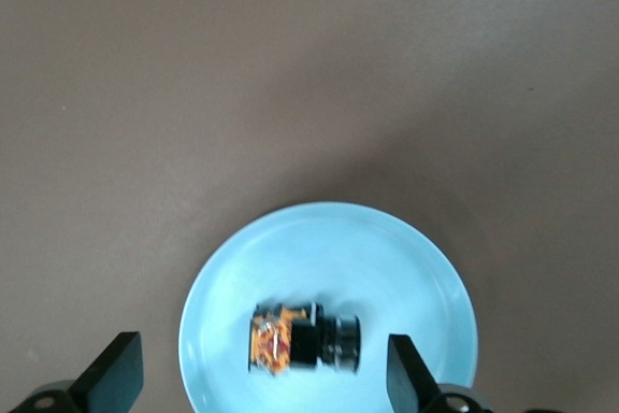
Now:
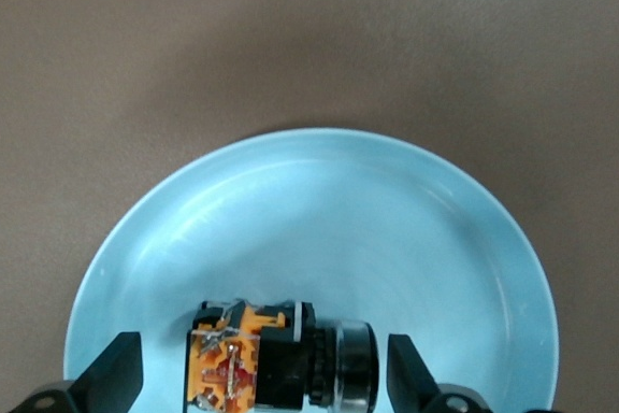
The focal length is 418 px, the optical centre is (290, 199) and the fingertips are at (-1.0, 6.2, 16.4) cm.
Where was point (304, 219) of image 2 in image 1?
[317, 252]
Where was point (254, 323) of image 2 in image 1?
[288, 315]
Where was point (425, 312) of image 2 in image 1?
[392, 304]
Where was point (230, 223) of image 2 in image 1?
[273, 256]
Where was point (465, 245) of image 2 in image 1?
[415, 264]
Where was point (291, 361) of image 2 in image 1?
[310, 337]
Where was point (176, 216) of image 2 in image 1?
[241, 253]
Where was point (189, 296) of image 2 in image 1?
[248, 300]
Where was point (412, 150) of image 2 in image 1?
[378, 212]
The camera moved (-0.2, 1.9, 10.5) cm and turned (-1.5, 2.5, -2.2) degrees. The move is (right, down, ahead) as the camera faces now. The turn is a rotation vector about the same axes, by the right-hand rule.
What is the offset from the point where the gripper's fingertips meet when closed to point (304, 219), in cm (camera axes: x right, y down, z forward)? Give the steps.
Match in image 1: (317, 252)
Lens distortion: small
Corrected for the turn = (317, 252) rotated by (1.5, -2.5, 2.2) degrees = (297, 241)
Disparity in y = 241 - 219 = 22 px
Pixels from centre = 241 - 199 = 42 px
Depth = (focal length × move down - pixels from centre × move ahead) / disparity = (418 × 1.9 - 42 × 10.5) / 22 = (794.2 - 441) / 22 = 353.2 / 22 = 16.1 cm
Right of the camera = (x - centre x) × depth / focal length = (304 - 290) × 16.1 / 418 = 0.5 cm
Down from the camera = (y - centre y) × depth / focal length = (219 - 199) × 16.1 / 418 = 0.8 cm
Offset = (right, down, depth) - fingertips = (0.5, 0.8, 16.1) - (-1.0, 6.2, 16.4) = (1.5, -5.4, -0.3) cm
Between the fingers? no
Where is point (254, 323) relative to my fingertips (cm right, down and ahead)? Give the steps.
Match in image 1: (288, 315)
Lens distortion: small
Corrected for the turn = (288, 315) rotated by (1.5, -2.5, 2.2) degrees = (266, 303)
Disparity in y = 303 - 323 = -20 px
Pixels from centre = 303 - 199 = 104 px
Depth = (focal length × move down - pixels from centre × move ahead) / disparity = (418 × 1.9 - 104 × 10.5) / (-20) = (794.2 - 1092) / (-20) = -297.8 / (-20) = 14.9 cm
Right of the camera = (x - centre x) × depth / focal length = (254 - 290) × 14.9 / 418 = -1.3 cm
Down from the camera = (y - centre y) × depth / focal length = (323 - 199) × 14.9 / 418 = 4.4 cm
Offset = (right, down, depth) - fingertips = (-1.3, 4.4, 14.9) - (-1.0, 6.2, 16.4) = (-0.3, -1.8, -1.5) cm
Between the fingers? no
